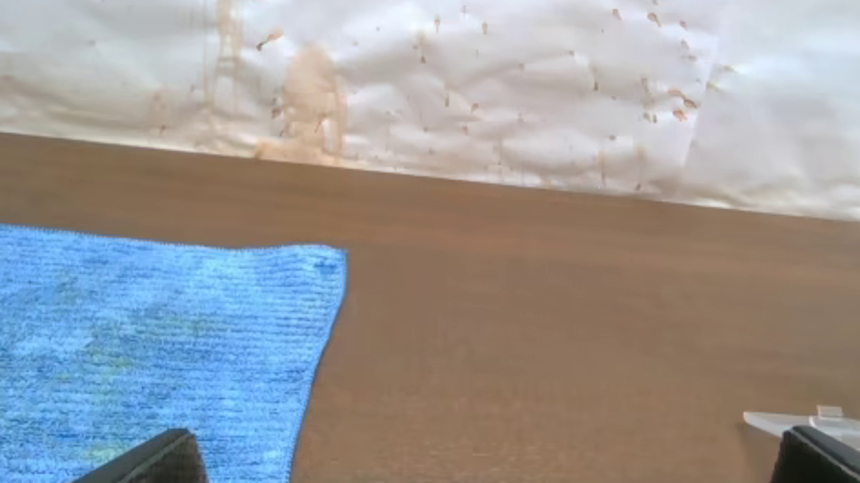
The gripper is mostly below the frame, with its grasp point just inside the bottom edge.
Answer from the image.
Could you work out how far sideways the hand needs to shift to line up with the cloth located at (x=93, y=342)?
left: 23.6 centimeters
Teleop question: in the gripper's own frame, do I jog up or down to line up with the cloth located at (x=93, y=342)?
down
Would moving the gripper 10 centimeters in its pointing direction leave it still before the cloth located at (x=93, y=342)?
yep
